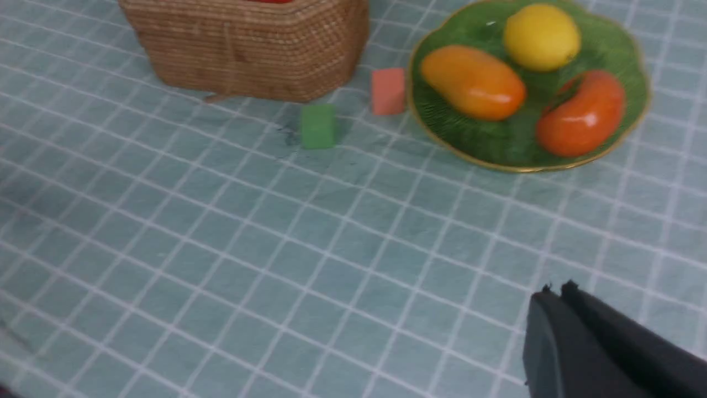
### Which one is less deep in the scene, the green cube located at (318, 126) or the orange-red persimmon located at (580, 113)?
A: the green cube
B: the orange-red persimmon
B: the orange-red persimmon

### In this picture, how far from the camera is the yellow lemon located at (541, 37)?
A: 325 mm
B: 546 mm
B: 546 mm

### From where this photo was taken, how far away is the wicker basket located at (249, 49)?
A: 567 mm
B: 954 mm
A: 567 mm

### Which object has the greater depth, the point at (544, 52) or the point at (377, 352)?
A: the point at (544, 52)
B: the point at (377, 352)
A: the point at (544, 52)

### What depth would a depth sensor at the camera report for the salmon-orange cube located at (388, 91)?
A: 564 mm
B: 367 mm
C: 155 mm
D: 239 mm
A: 564 mm

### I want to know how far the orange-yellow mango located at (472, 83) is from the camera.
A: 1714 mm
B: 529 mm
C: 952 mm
B: 529 mm

